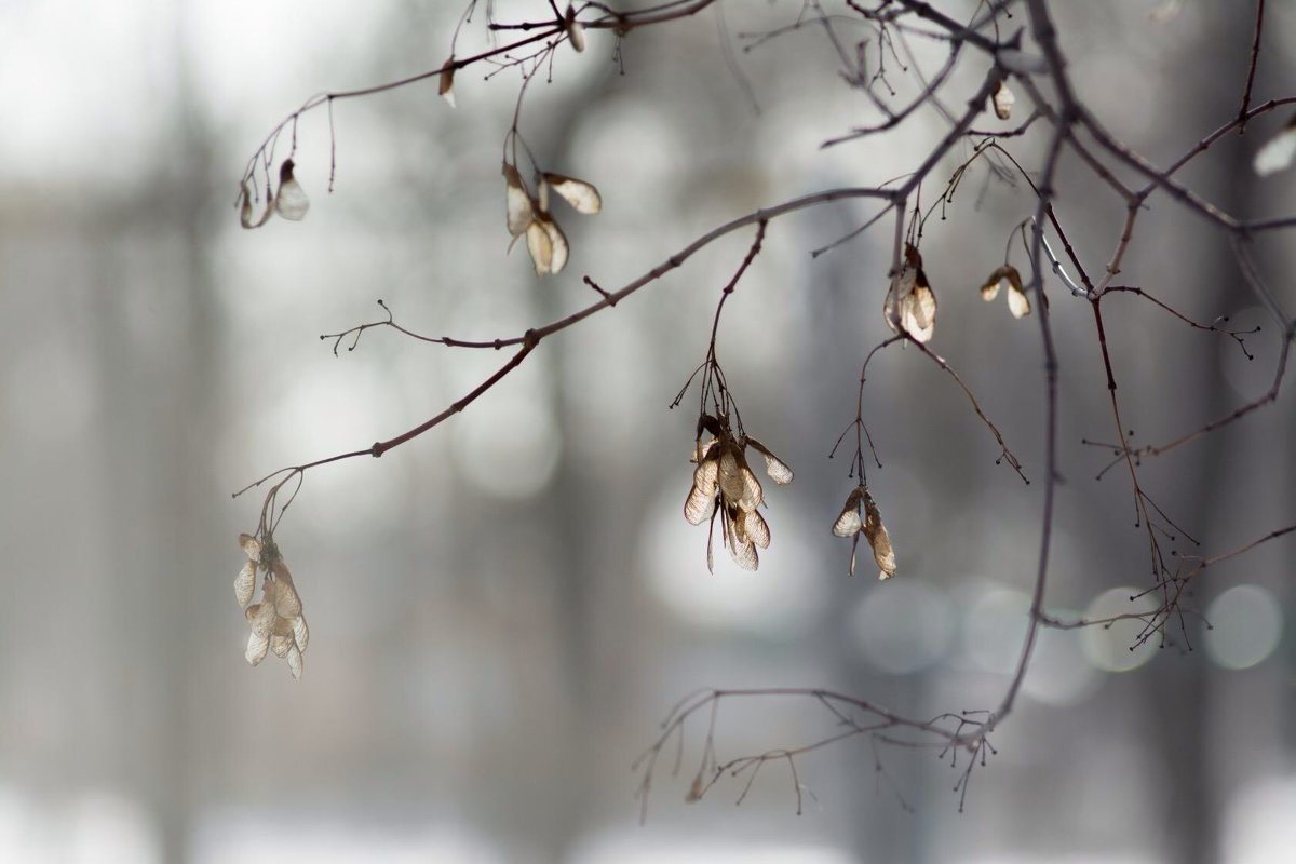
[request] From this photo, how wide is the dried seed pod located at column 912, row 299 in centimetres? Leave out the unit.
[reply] 2.2
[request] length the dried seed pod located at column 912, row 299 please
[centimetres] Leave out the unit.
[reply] 4.1
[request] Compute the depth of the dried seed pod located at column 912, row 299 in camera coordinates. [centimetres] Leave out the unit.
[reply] 68.0
